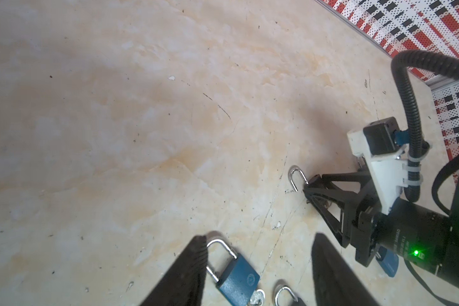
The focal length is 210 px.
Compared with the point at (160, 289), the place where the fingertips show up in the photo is higher.
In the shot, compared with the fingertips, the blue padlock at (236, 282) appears lower.
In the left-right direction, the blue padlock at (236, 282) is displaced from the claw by 22 millimetres to the left.
